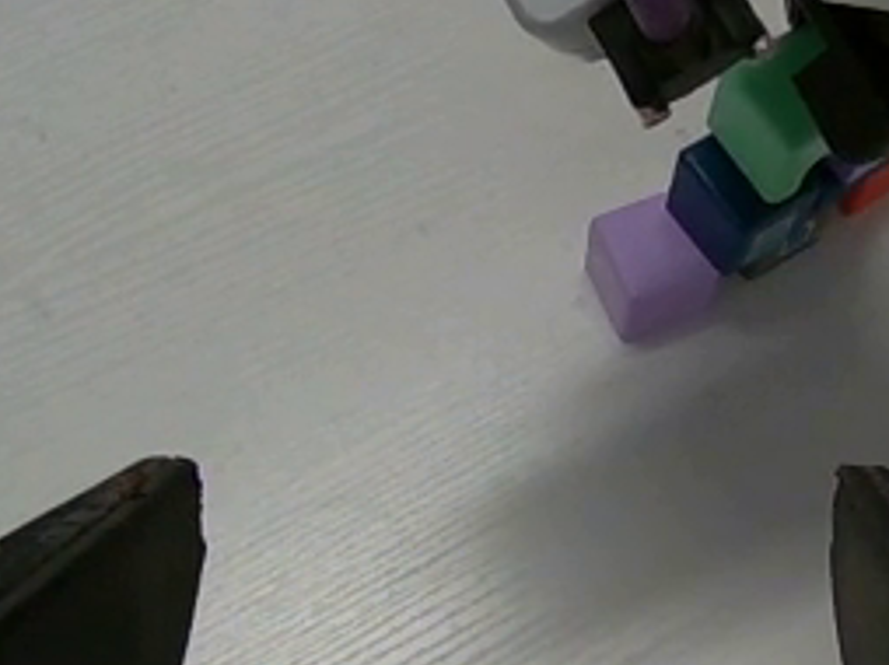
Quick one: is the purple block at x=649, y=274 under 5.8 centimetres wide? Yes
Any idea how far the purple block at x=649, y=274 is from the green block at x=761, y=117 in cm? 6.5 centimetres
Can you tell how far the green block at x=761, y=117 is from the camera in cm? 34.9 centimetres
